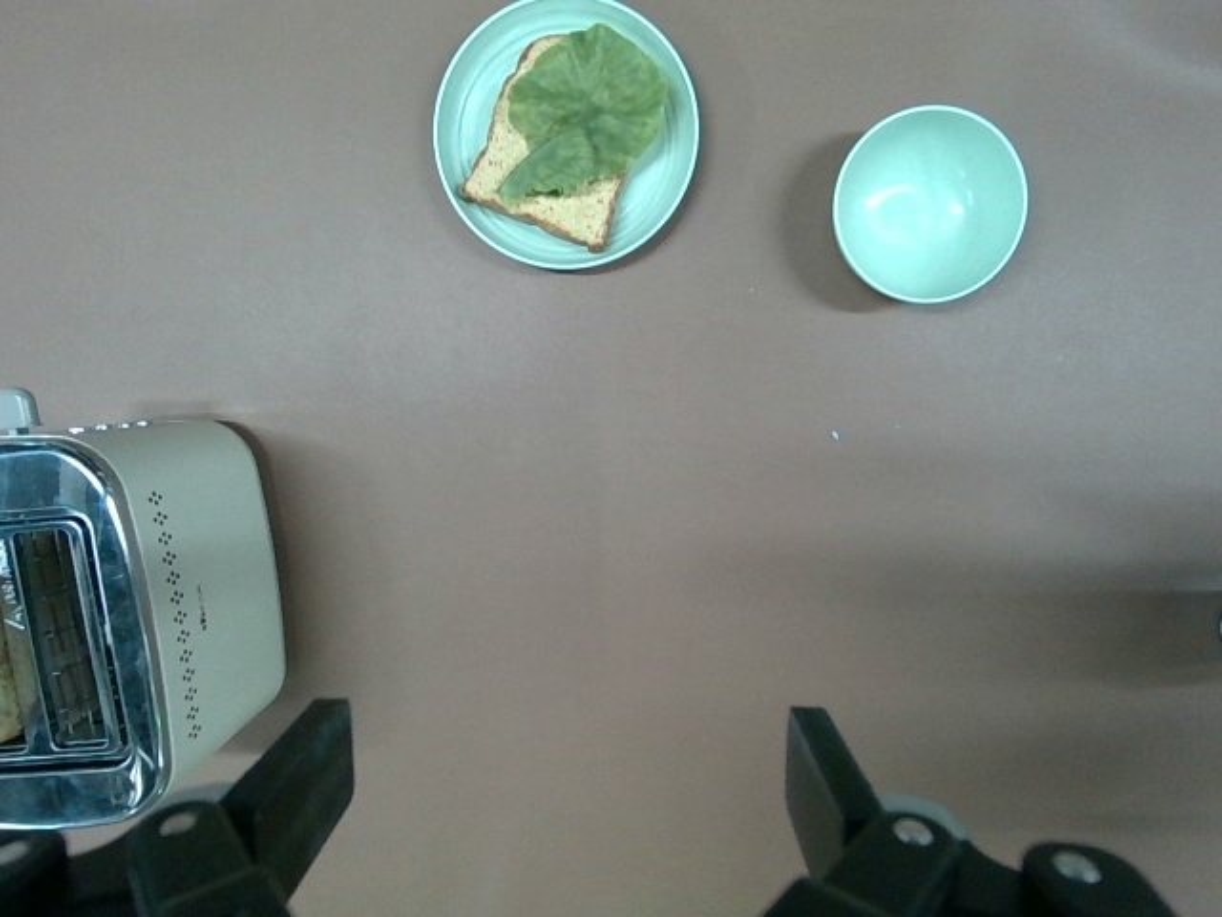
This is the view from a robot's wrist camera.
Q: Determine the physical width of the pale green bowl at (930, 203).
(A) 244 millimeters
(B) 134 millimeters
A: (B) 134 millimeters
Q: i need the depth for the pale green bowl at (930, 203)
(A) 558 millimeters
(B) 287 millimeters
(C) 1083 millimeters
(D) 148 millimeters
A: (A) 558 millimeters
